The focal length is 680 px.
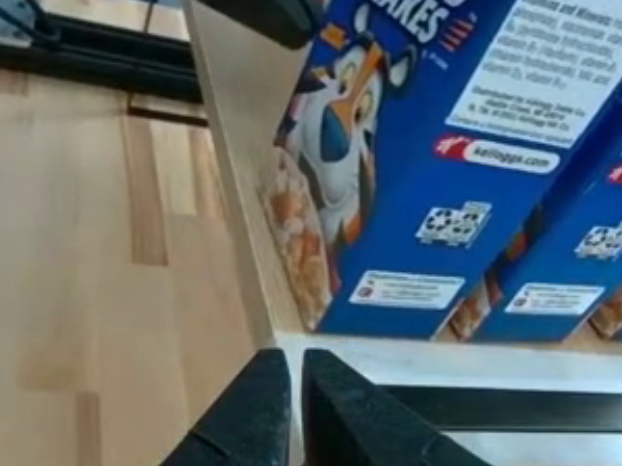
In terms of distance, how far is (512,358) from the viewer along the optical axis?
220 mm

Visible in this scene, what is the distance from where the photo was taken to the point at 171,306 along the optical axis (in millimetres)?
385

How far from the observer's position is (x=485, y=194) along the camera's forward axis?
0.567ft

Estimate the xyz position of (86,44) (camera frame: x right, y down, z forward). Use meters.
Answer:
(-0.188, -0.157, 0.555)

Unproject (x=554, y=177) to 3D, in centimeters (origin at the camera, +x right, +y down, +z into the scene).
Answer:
(6.0, -1.3, 17.6)

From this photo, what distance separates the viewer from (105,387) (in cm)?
32.6

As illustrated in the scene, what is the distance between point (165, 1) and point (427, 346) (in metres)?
0.59

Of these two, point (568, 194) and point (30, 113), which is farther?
point (30, 113)

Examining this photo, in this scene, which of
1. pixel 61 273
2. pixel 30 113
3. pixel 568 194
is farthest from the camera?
pixel 30 113

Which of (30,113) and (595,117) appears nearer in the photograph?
(595,117)

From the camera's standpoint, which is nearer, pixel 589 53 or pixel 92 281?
pixel 589 53

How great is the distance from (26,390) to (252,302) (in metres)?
0.17

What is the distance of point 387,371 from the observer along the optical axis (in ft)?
0.64

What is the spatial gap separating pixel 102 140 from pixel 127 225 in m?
0.10

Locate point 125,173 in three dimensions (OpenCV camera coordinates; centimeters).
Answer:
(-13.0, -4.1, 46.4)

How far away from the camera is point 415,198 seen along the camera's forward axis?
16.7 centimetres

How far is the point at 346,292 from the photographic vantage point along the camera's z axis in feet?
0.60

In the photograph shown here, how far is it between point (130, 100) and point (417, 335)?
39.9cm

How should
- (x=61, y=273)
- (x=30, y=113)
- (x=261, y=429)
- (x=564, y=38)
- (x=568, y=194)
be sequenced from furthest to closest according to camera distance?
(x=30, y=113) > (x=61, y=273) > (x=568, y=194) > (x=564, y=38) > (x=261, y=429)

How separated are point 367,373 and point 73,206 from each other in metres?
0.29

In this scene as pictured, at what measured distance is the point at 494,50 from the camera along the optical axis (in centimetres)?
14.4

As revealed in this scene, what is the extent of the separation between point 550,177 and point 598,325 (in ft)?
0.31

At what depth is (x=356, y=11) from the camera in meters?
0.19
